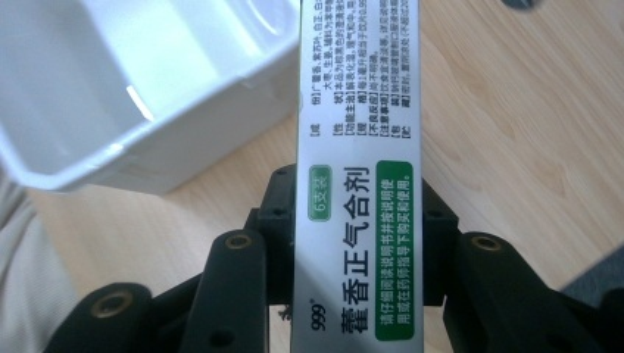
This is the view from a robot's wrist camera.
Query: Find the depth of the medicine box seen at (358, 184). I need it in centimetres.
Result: 7.3 cm
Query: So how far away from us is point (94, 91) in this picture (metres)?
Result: 0.299 m
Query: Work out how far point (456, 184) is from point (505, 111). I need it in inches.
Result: 3.5 in
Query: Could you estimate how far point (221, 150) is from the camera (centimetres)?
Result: 27.1 cm
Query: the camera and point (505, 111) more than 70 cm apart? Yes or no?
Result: no
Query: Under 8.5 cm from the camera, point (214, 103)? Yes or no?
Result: no
